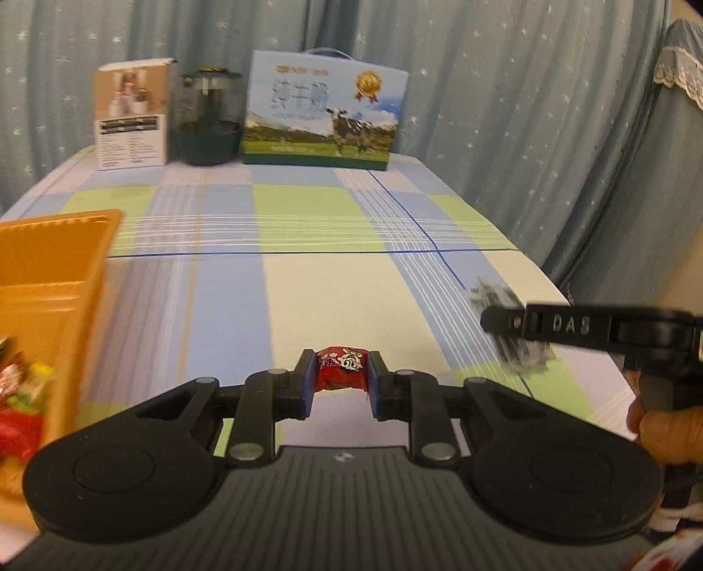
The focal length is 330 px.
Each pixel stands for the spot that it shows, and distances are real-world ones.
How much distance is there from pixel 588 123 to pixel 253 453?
1271 mm

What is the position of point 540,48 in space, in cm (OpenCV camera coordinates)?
(60.4, -70.7, 68.7)

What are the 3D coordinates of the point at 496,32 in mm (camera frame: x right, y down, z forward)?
(405, -651, 618)

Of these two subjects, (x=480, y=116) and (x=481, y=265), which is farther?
(x=480, y=116)

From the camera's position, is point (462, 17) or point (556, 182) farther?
point (556, 182)

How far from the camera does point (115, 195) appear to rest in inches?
15.24

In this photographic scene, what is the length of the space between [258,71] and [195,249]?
1.056ft

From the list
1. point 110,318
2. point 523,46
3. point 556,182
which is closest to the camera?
point 110,318

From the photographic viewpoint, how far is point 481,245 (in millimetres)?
454

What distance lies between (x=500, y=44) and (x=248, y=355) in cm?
93.6

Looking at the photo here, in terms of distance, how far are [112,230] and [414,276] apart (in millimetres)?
312

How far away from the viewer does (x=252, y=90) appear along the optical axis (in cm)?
45.8

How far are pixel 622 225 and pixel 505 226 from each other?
0.501 meters

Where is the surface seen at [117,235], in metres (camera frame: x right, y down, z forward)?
(-0.269, -0.051, 0.323)

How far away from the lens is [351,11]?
21.40 inches

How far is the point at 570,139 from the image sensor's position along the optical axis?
2.825ft

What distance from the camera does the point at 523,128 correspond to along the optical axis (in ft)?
2.929

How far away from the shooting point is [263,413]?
0.248 ft

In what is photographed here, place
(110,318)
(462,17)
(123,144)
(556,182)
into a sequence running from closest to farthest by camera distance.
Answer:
(110,318)
(123,144)
(462,17)
(556,182)

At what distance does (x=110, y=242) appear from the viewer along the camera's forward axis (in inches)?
8.53

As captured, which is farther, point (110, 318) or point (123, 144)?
point (123, 144)

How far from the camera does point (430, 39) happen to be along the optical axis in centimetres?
62.5

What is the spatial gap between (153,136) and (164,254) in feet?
0.939
